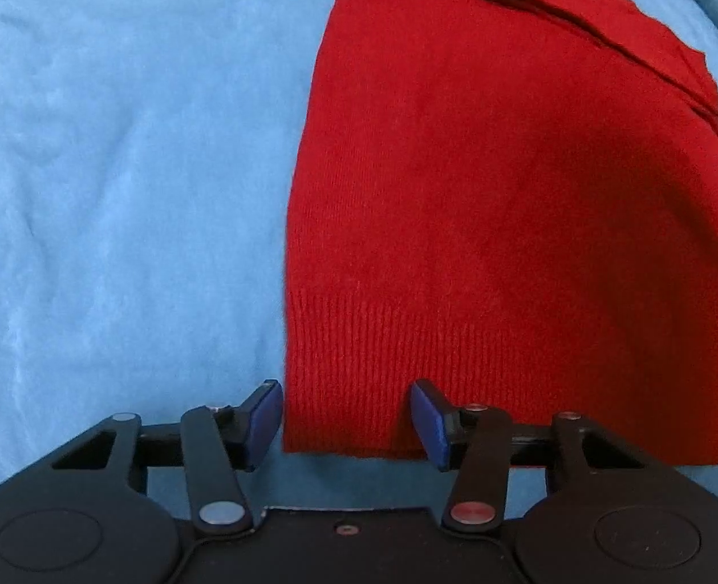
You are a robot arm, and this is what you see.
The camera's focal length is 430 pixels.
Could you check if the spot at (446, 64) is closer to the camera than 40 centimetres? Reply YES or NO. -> YES
